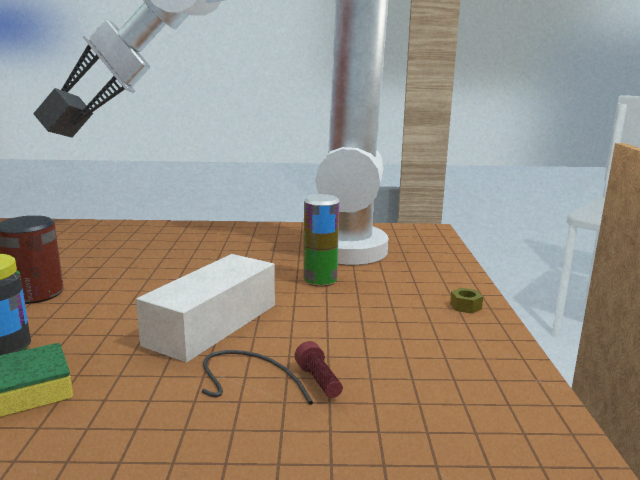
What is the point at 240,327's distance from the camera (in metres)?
0.744

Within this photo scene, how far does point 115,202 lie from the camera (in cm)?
384.2

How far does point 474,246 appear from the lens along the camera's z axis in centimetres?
308.8

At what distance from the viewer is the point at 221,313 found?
0.702m

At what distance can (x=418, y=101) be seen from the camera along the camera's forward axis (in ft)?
8.029

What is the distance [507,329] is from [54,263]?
630 millimetres

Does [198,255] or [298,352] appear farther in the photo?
[198,255]

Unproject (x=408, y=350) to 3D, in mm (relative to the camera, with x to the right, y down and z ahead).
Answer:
(107, 134, 695)

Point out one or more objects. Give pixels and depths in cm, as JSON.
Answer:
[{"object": "nut", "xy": [466, 300], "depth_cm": 79.1}, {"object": "box", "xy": [205, 306], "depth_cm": 67.3}]

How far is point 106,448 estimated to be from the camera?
519 millimetres

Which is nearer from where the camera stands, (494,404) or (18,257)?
(494,404)

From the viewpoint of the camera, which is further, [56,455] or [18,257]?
[18,257]

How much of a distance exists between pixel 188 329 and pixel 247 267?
14.6cm

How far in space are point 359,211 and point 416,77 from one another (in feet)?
5.329

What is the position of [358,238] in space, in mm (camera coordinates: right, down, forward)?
(66, -3, 976)

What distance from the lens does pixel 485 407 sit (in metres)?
0.587

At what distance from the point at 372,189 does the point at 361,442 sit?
477 millimetres

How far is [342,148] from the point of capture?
915 millimetres
